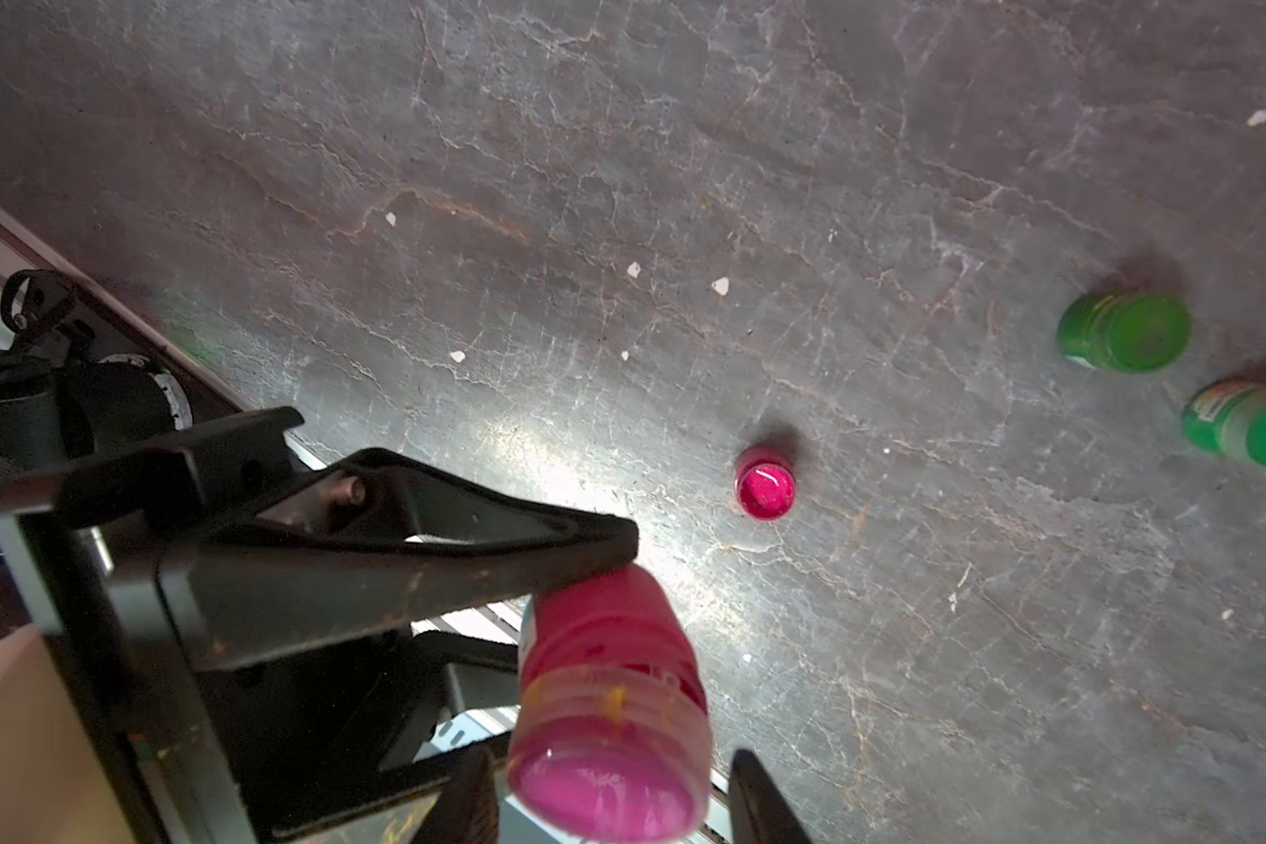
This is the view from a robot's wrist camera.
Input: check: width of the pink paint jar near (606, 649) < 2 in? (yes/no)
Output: yes
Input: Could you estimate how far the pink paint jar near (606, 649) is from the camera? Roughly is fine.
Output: 0.09 m
